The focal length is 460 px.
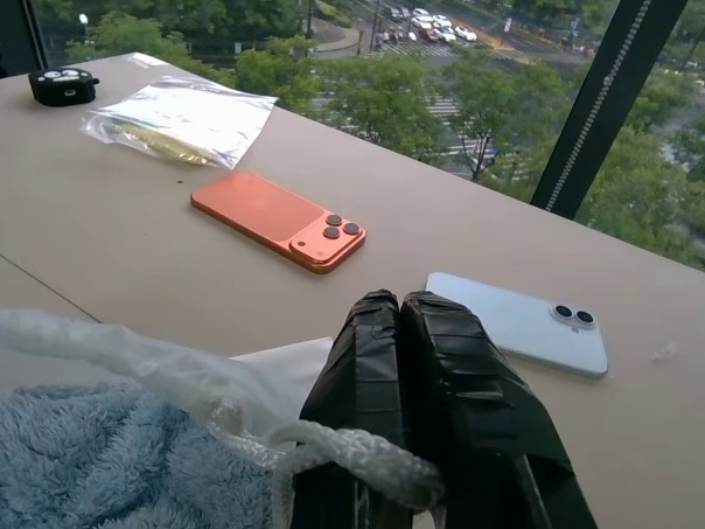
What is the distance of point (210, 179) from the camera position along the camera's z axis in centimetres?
49.5

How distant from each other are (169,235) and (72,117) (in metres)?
0.304

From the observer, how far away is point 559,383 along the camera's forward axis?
32.3 centimetres

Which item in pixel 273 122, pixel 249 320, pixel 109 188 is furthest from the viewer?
pixel 273 122

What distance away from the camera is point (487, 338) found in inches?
2.92

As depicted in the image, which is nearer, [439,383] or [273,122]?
[439,383]

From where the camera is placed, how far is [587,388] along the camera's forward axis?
32.2 centimetres

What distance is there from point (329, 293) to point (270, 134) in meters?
0.316

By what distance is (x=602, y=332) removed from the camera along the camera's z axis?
372 mm

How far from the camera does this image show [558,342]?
0.352 m

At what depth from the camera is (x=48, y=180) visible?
1.475ft

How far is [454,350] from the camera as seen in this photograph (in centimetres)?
6.9

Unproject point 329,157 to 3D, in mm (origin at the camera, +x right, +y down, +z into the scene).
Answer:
(-29, -133, 574)

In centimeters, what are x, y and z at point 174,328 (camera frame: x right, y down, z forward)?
(-12.1, 4.4, 31.0)

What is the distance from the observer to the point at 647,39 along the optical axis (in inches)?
25.32

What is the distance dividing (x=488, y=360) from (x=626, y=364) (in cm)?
34.0

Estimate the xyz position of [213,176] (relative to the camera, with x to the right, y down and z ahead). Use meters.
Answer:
(-0.151, -0.095, 0.497)

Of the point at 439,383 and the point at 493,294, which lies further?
the point at 493,294

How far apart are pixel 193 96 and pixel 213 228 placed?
0.308 meters

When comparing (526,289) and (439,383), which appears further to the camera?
(526,289)

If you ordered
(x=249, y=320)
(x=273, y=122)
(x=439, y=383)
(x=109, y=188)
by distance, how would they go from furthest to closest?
(x=273, y=122) > (x=109, y=188) > (x=249, y=320) > (x=439, y=383)

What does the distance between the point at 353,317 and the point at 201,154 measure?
0.483 metres

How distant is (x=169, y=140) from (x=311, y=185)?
0.563 ft
